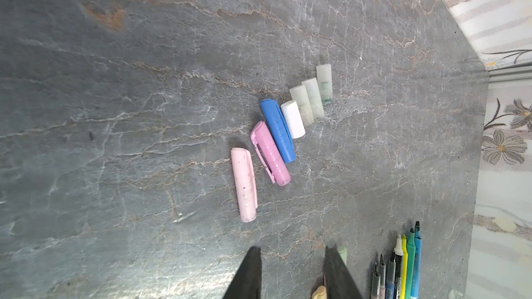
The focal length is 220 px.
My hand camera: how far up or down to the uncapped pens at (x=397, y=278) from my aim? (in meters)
0.248 metres down

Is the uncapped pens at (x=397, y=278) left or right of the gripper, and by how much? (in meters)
0.159 metres right

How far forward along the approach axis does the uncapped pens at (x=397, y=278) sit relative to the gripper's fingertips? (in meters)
0.143 metres

